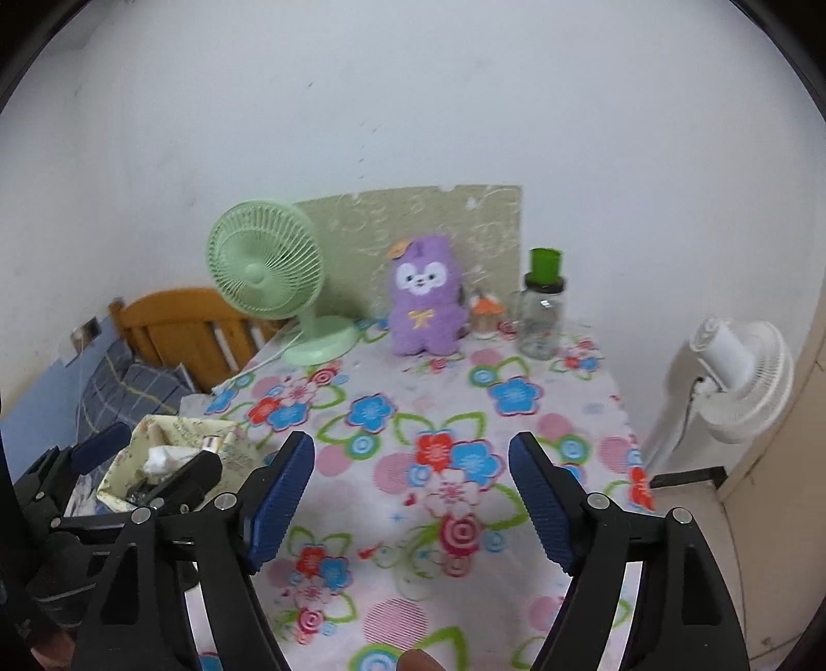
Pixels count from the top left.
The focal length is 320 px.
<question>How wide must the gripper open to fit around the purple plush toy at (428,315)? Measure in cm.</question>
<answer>Around 12.3 cm</answer>
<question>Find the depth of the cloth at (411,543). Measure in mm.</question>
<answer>Around 291 mm</answer>
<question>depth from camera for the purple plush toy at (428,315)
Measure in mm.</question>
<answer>Around 542 mm</answer>
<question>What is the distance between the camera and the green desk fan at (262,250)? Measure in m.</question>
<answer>Around 0.425 m</answer>
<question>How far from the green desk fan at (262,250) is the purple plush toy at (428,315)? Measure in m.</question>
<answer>Around 0.294 m</answer>
